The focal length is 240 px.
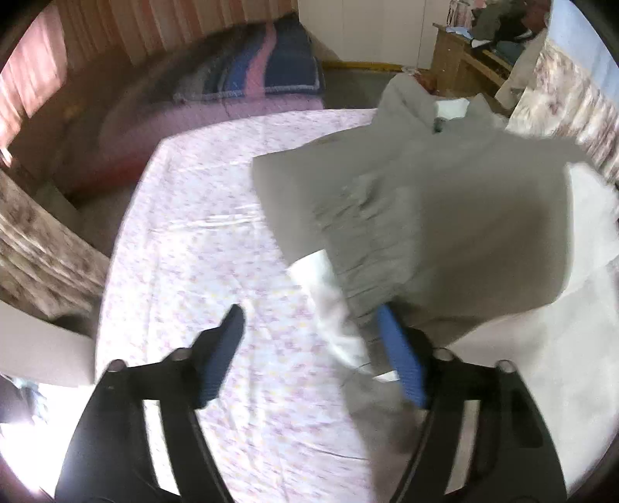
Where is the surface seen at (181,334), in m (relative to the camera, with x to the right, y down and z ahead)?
(-0.112, 0.076, 0.179)

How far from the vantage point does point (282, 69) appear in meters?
0.876

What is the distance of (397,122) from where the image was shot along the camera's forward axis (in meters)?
0.235

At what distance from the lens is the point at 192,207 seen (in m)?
0.241

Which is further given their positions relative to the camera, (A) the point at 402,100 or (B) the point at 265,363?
(A) the point at 402,100

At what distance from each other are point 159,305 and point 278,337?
4.77 inches

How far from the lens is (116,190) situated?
127.2 centimetres

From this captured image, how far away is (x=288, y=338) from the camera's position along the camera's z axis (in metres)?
0.175

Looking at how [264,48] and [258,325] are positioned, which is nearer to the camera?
[258,325]

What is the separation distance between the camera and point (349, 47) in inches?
67.88

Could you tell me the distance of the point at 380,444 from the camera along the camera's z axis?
5.09 inches

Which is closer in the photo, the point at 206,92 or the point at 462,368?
the point at 462,368

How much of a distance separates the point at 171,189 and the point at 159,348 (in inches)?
7.48

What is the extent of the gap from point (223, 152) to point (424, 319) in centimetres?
28.9

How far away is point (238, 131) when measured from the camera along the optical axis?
0.297 m

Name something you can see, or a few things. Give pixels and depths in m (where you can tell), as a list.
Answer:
- pink flowered sheet (201, 240): 0.220 m
- large grey jacket (445, 201)
- wooden desk (464, 54)
- gathered cuff (368, 271)

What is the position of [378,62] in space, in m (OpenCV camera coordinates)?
(0.718, -1.936, 1.860)

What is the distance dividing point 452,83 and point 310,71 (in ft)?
3.990
